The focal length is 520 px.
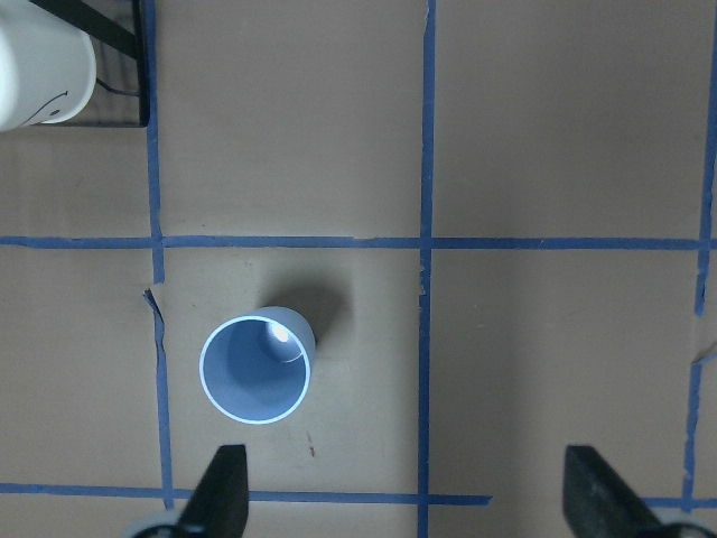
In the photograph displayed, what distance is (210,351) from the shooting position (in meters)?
0.374

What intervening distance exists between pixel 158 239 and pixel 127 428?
0.585ft

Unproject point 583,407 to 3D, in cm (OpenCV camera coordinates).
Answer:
(19.6, 12.1, 45.9)

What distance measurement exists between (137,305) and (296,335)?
0.553ft

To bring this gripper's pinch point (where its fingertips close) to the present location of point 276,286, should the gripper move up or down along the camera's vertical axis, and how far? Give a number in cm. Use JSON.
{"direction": "up", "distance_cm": 4.4}

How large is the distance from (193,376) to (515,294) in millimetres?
296

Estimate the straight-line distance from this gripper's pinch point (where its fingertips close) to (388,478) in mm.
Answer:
340

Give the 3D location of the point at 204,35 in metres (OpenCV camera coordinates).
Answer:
(-0.131, -0.196, 0.432)

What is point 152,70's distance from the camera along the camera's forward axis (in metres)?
0.437

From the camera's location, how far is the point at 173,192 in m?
0.449

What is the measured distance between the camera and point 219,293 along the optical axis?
459 mm

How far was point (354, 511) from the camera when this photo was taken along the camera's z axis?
0.479 metres

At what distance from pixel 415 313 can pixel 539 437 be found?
0.159 m

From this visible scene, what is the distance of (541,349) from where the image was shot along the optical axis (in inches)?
17.89

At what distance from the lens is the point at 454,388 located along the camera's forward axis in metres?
0.461

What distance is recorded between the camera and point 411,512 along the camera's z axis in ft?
1.564

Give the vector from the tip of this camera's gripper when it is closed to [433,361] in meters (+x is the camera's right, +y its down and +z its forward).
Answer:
(0.051, 0.022, 0.299)

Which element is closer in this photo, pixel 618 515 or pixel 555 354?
pixel 618 515

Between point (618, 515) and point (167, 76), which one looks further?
point (167, 76)

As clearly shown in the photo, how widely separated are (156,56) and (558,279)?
390 millimetres

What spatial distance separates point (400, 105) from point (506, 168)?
10.4 centimetres

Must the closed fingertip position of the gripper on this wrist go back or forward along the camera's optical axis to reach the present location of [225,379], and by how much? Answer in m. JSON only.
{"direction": "forward", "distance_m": 0.230}

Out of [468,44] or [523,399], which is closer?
[468,44]

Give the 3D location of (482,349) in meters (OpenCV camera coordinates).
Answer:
(0.106, 0.069, 0.456)

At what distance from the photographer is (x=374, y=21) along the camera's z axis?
427 millimetres
